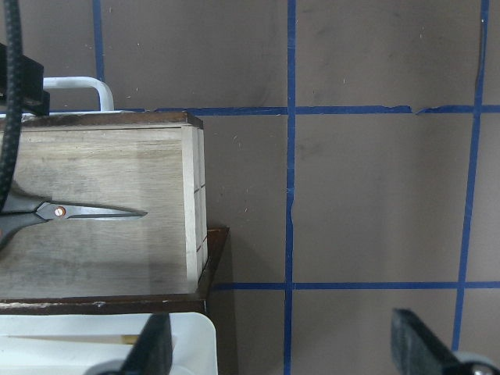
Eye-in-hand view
What move in the plane perpendicular to the gripper's axis makes the tool tip face the scissors located at 70,212 head-on (cm)? Roughly is fine. Format: JSON Use signs: + is left and up.
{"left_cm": 16, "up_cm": 3}
Determine if the end effector, advanced 7 cm along its pointing direction, would still be short of the scissors located at 70,212. Format: JSON
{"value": true}
